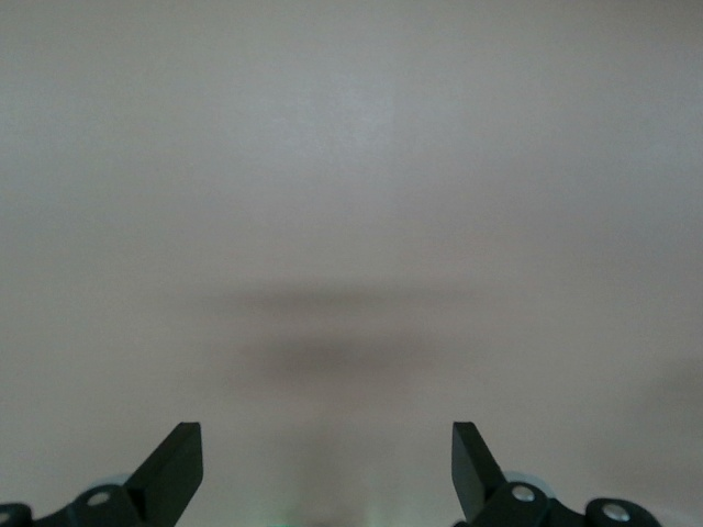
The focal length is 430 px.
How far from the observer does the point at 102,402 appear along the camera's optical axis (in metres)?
0.610

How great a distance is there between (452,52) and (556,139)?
172 mm

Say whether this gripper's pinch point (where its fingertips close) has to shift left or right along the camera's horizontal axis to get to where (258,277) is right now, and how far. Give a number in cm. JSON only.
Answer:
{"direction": "left", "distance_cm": 11.9}

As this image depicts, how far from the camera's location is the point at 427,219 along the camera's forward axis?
1.834 ft

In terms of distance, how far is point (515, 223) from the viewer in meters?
0.561

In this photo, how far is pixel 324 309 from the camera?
1.926 feet

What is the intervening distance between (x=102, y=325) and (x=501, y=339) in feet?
1.820

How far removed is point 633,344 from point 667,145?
0.271m

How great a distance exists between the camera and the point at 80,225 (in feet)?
1.806

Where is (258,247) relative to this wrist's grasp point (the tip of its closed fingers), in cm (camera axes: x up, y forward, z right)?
(9.0, 40.0, -11.7)

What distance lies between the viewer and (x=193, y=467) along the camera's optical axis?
14.8cm

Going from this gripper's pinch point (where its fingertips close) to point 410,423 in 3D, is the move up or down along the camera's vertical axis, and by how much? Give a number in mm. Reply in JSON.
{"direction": "down", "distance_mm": 166}

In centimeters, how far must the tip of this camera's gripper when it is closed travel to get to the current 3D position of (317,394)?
46.9

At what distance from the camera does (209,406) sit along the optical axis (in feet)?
2.015

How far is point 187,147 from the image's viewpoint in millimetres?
532

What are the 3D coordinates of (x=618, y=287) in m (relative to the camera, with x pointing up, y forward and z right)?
(-0.026, 0.580, 0.363)

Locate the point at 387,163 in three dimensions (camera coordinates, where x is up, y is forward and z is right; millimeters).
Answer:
(134, 541, 41)

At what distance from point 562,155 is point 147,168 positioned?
0.529 metres

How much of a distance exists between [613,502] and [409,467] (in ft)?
1.943

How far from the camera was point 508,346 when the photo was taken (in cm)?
60.0

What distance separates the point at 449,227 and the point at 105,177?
447 millimetres

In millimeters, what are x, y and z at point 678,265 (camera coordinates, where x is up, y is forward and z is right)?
(4, 574, 440)
